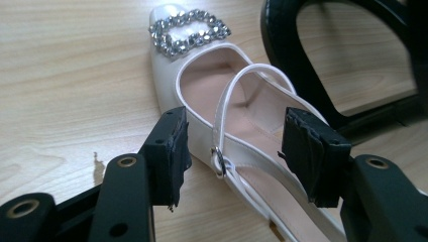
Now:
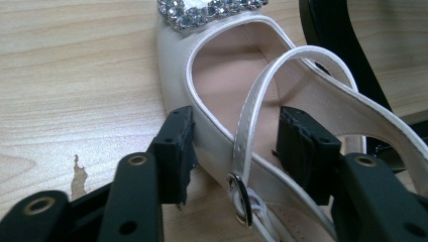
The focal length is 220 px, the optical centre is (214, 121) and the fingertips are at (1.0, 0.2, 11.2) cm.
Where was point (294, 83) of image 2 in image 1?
[254, 88]
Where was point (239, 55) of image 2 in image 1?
[215, 71]
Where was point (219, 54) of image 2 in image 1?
[200, 71]
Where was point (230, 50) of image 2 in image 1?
[208, 67]
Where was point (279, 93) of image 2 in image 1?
[245, 96]
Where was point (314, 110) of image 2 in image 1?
[269, 107]
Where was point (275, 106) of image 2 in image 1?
[243, 106]
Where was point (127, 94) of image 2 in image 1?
[131, 104]
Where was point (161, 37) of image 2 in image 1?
[154, 61]
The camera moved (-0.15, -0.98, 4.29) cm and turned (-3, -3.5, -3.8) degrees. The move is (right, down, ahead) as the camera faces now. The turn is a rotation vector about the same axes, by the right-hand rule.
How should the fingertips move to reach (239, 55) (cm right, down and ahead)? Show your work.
Match in image 1: (215, 71)
Lens distortion: small
With the camera's turn undone = (215, 71) rotated by (3, 3.5, 3.8) degrees = (232, 59)
Disparity in x = 232 - 239 = -7 px, too small to triangulate
Depth by eye ≈ 15.1 cm
Right of the camera = (x - centre x) * depth / focal length = (239 - 214) * 15.1 / 220 = 1.7 cm
Down from the camera = (y - centre y) * depth / focal length = (55 - 121) * 15.1 / 220 = -4.5 cm
Offset = (right, down, depth) - fingertips = (1.7, -4.5, 15.1) - (1.0, 0.2, 11.2) = (0.7, -4.7, 3.9) cm
Would closing now pinch that exact spot? no
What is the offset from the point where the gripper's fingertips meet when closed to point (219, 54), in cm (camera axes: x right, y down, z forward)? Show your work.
Match in image 1: (200, 71)
Lens distortion: small
With the camera's turn undone = (200, 71) rotated by (3, 3.5, 3.8) degrees = (217, 58)
Disparity in y = 58 - 54 = 4 px, too small to triangulate
Depth by eye ≈ 14.7 cm
Right of the camera = (x - centre x) * depth / focal length = (219 - 214) * 14.7 / 220 = 0.3 cm
Down from the camera = (y - centre y) * depth / focal length = (54 - 121) * 14.7 / 220 = -4.5 cm
Offset = (right, down, depth) - fingertips = (0.3, -4.5, 14.7) - (1.0, 0.2, 11.2) = (-0.7, -4.7, 3.5) cm
Would closing now pinch that exact spot? no
